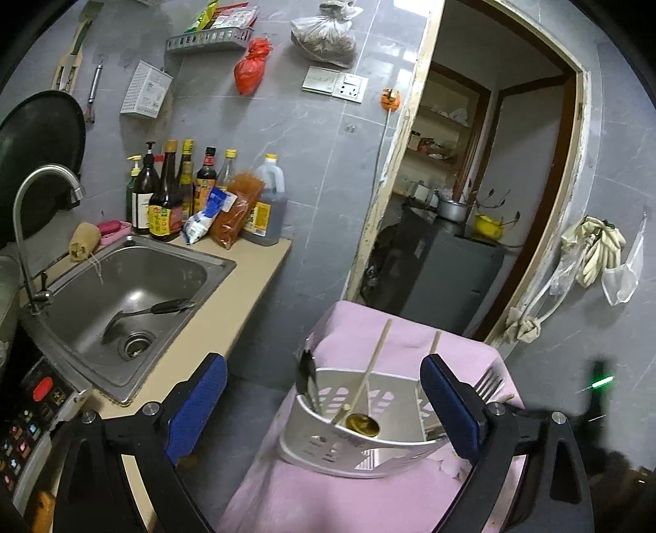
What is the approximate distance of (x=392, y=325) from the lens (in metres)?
0.527

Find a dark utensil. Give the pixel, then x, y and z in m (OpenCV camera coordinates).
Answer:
(308,377), at (-0.013, 0.074, 0.194)

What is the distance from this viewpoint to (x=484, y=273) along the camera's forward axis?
46.64 inches

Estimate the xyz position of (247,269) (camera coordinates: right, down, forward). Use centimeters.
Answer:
(-17.7, -3.7, 56.8)

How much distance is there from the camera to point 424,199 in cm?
181.1

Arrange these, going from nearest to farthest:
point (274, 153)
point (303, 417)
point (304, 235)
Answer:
1. point (303, 417)
2. point (274, 153)
3. point (304, 235)

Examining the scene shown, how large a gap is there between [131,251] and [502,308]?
1.368 metres

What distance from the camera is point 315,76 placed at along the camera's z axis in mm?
526

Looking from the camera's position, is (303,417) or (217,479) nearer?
(303,417)

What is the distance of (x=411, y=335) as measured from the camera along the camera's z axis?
515 mm

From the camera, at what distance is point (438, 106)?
5.055 feet

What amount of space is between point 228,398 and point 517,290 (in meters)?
1.359

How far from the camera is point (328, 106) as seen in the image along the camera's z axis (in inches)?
22.80

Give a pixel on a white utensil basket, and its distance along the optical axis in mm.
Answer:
(328, 447), 199 mm

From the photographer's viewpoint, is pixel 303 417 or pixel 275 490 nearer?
pixel 303 417

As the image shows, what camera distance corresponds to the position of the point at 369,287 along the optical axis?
1916mm

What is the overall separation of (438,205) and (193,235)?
1374 mm

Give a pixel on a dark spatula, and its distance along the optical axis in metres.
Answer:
[152,310], 0.401 metres

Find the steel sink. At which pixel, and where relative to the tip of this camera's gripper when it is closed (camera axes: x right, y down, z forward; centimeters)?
[213, 263], offset (-25.6, -8.7, 41.7)

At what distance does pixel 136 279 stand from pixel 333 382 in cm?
61.4

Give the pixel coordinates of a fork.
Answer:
[490,383]

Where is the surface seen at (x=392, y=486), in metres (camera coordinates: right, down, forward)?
(0.085, 0.251, 0.233)
